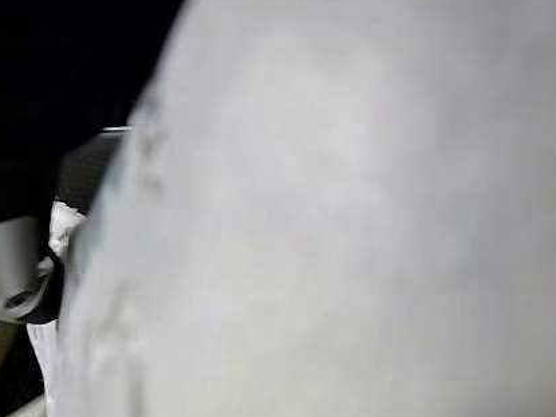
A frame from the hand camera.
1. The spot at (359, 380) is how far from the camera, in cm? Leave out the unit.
8
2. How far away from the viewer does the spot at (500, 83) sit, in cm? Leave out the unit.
7
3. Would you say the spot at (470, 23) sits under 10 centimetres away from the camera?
yes
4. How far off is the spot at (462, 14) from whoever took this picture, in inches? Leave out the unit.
3
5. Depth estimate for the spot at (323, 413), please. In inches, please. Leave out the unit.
3
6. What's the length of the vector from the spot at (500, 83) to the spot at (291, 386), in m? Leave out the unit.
0.07
